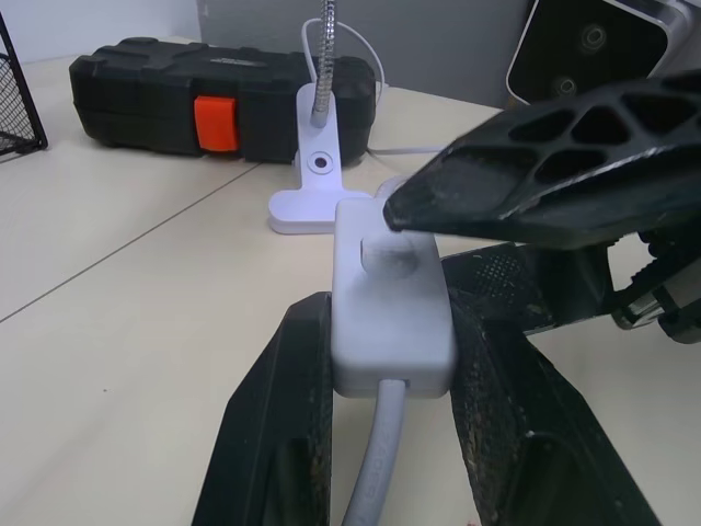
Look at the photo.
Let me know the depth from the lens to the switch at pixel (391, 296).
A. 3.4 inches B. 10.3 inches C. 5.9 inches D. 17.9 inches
A. 3.4 inches

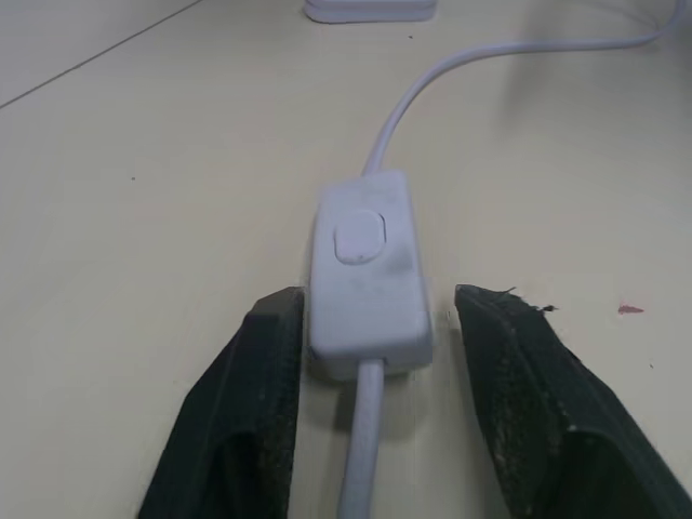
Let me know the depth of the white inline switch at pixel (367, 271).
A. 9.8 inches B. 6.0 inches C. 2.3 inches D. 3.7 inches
D. 3.7 inches

